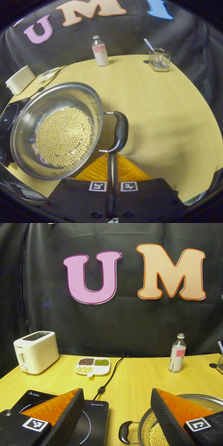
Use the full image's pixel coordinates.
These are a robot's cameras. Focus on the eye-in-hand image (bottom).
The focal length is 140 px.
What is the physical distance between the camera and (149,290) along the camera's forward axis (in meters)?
0.61

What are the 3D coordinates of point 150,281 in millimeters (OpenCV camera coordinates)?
(180, -280, 592)

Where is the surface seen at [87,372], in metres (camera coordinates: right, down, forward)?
(-0.097, 0.176, 0.546)

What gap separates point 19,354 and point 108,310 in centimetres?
47.9

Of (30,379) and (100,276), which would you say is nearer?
(30,379)

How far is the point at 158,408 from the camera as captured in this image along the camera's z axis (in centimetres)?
11.4

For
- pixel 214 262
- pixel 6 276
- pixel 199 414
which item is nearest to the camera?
pixel 199 414

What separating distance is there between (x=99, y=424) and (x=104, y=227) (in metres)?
0.92

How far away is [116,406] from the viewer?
379 millimetres

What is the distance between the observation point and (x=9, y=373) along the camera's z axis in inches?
20.36

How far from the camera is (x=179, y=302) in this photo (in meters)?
0.60

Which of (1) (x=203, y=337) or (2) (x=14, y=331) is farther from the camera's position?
(2) (x=14, y=331)

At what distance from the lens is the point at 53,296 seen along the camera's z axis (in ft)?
2.33

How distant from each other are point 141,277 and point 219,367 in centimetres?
59.6

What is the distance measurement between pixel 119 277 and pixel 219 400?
67.3 cm

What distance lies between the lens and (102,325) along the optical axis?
712mm

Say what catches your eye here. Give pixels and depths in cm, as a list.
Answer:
- toaster (35, 352): 52.9 cm
- divided dish (93, 366): 59.3 cm
- bottle (177, 353): 51.7 cm
- cooktop (87, 432): 23.6 cm

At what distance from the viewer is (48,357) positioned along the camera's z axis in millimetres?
613
